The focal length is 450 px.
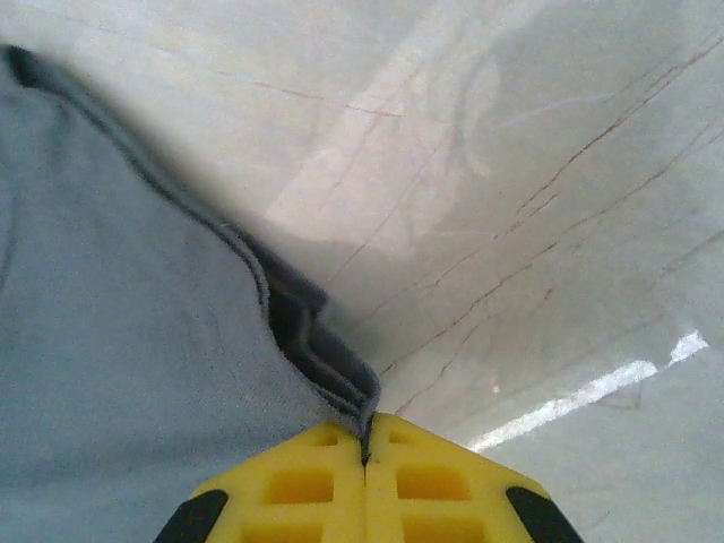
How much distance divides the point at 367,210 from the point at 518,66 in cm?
4.1

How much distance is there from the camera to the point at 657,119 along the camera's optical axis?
0.07 m

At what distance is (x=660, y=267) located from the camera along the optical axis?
0.266 feet

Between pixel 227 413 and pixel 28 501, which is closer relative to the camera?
pixel 227 413

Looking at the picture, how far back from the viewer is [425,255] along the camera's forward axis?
9.8cm

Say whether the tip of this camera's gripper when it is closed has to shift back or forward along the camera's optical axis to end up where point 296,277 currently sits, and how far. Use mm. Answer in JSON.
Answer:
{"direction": "forward", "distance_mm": 22}

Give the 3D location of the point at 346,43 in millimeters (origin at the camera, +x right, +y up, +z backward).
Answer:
(-2, 46, -88)

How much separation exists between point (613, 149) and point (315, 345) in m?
0.08

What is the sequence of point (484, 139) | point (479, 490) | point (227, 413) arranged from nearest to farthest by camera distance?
point (479, 490) < point (484, 139) < point (227, 413)

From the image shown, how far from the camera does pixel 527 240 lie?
3.49 inches

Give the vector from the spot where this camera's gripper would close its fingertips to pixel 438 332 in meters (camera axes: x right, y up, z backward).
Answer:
(0.018, 0.021, -0.011)

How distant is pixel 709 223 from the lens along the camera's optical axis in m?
0.08

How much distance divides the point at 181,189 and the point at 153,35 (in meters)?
0.04

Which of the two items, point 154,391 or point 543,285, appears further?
point 154,391

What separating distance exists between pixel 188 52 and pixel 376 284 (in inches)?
2.75

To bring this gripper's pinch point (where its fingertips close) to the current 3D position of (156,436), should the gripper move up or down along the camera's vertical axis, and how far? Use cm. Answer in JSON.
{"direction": "down", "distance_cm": 2.0}

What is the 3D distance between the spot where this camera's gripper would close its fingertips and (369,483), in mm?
29

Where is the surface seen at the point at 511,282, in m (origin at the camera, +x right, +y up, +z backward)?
(0.033, -0.002, -0.093)

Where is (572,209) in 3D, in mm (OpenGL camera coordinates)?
(41, 12, -83)

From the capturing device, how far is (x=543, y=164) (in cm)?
8.3

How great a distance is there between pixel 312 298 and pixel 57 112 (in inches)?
3.54

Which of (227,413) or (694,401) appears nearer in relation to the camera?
(694,401)

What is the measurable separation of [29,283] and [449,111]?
0.15m

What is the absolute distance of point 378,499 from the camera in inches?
2.37

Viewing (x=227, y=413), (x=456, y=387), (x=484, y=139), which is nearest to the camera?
(x=484, y=139)

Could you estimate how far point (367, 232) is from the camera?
0.335ft

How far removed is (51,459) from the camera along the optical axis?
6.71 inches
